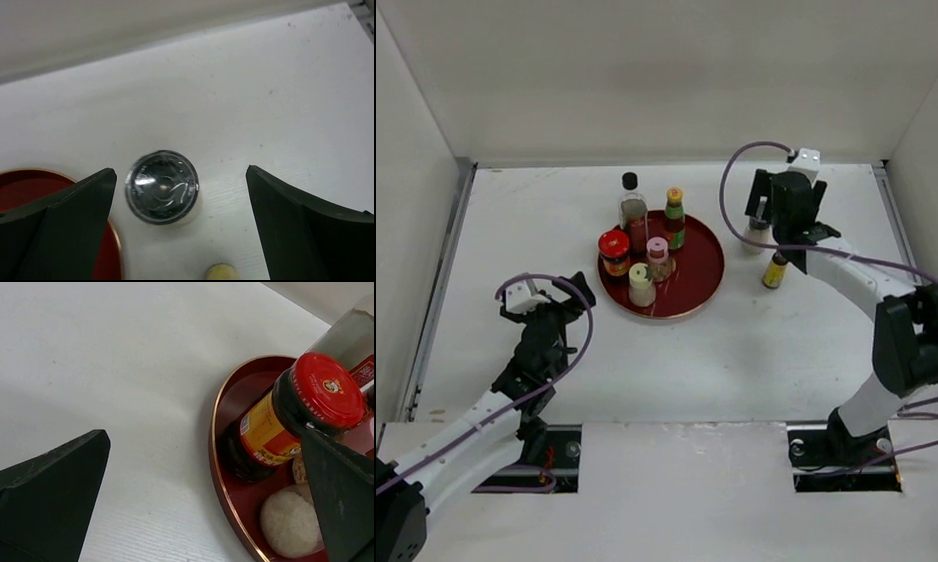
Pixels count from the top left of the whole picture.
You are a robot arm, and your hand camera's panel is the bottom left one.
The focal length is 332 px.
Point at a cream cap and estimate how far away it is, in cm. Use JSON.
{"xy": [289, 522], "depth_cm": 30.0}
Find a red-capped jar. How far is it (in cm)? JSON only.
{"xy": [326, 391], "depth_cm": 24.7}
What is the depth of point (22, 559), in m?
0.085
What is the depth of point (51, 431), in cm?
27.4
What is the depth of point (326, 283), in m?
0.597
